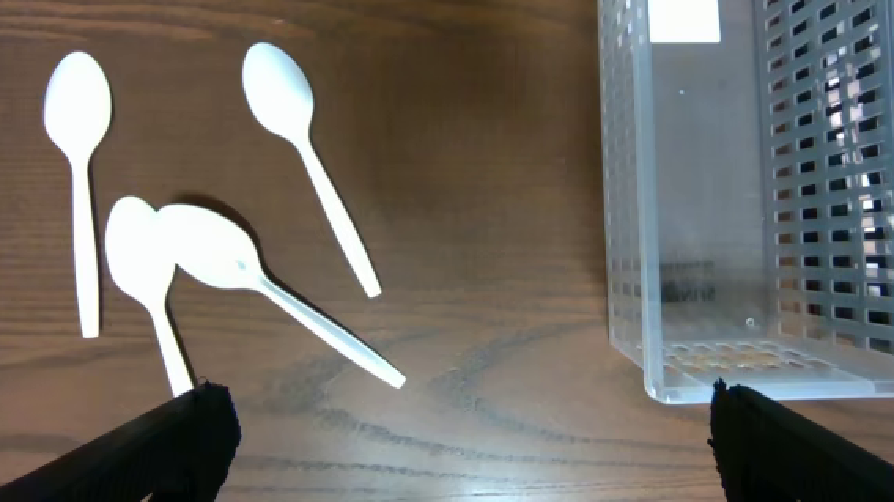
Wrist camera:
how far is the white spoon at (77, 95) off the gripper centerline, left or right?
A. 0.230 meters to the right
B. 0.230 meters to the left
B
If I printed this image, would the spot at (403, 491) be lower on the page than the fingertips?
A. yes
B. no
A
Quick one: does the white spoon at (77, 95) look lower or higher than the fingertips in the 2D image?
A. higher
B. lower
A
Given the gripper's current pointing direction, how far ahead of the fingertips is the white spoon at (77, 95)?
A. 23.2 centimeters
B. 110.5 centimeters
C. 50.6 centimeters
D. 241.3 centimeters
A
